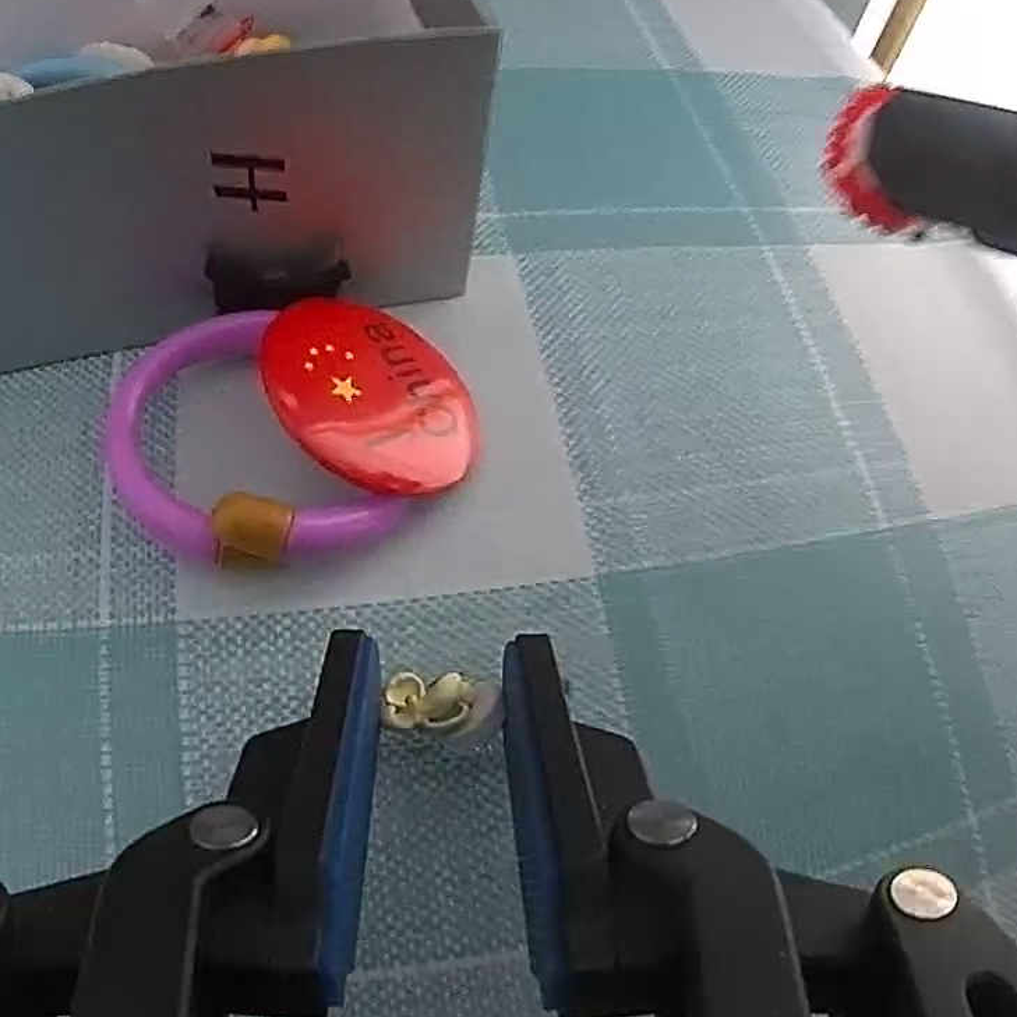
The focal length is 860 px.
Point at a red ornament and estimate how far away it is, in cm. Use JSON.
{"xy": [362, 391], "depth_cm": 14.0}
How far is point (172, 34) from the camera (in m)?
0.18
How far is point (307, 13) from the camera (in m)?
0.19
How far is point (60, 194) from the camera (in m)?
0.12
